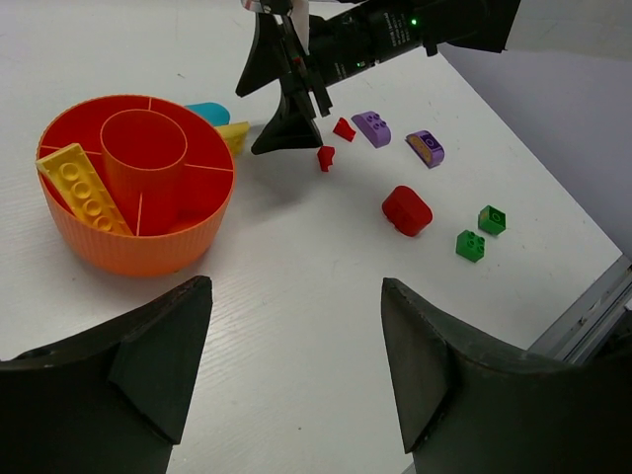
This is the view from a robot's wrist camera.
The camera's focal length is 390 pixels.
lateral delta fingertips to the long yellow lego at <69, 170>
Options: 175 millimeters right | 175 millimeters left
175 millimeters left
left shift needed to align gripper with the central cup?
Options: No | Yes
Yes
Sideways, where's the round orange ribbed dish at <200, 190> compared to the fingertips?
Options: 93 millimeters right | 93 millimeters left
93 millimeters left
Left of the end effector or right of it, where's the red rounded block at <405, 207>?
Options: right | left
right
